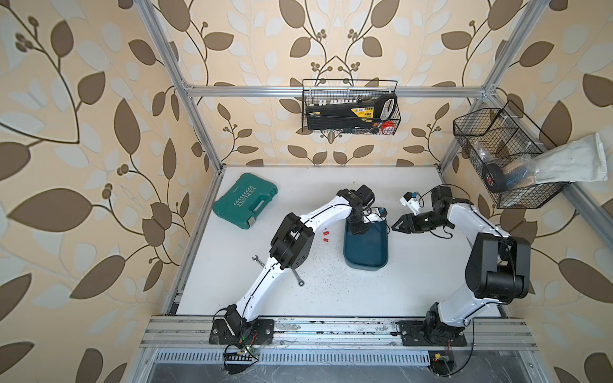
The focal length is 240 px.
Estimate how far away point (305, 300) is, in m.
0.82
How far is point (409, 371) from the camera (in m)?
0.69
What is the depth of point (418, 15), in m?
0.76
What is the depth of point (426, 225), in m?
0.79
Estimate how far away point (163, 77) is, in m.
0.86
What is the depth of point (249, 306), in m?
0.64
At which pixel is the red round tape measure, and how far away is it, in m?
(388, 127), 0.881 m
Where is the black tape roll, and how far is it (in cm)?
(493, 177), 67.9 cm
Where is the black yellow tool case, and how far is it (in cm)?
(335, 117), 84.8 cm
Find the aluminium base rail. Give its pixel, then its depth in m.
(290, 336), 0.756 m
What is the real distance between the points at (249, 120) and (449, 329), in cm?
104.4
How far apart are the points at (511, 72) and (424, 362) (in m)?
1.03
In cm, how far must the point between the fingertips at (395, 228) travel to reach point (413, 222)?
10.6
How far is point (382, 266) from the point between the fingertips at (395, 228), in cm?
15.3
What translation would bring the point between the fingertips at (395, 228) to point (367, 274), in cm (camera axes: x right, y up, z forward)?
-10.9, -17.1, -2.0
